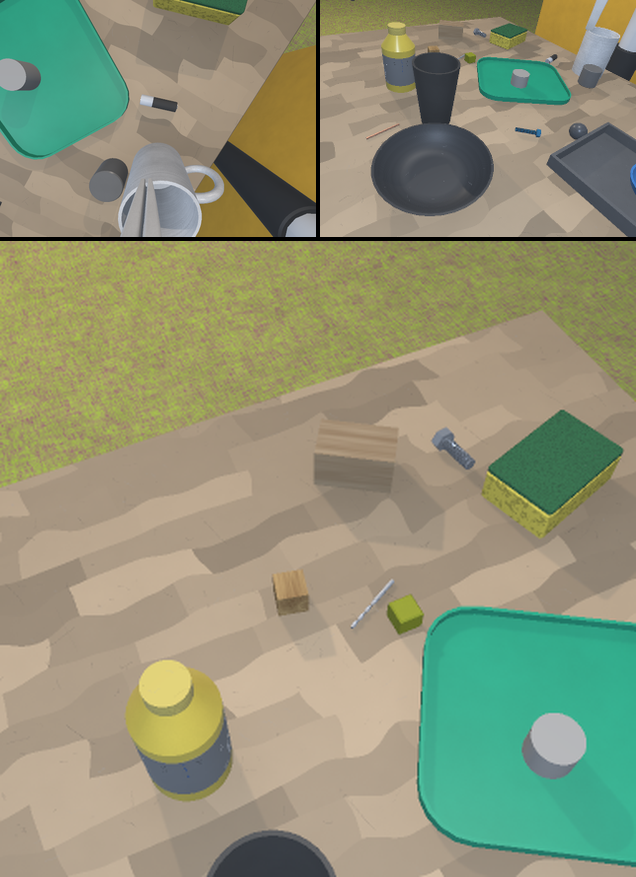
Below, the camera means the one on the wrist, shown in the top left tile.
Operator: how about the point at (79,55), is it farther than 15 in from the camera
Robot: no
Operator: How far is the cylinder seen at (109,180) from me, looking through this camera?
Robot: Close to 8 in.
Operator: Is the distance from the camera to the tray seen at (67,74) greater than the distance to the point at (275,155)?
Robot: no
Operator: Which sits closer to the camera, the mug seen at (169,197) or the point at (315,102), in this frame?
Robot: That's the mug seen at (169,197).
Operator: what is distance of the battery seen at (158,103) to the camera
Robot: The battery seen at (158,103) sits about 9 in away.
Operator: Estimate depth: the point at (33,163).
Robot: It's about 10 in away.
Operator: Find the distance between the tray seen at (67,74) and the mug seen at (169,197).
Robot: My estimate is 9 in.
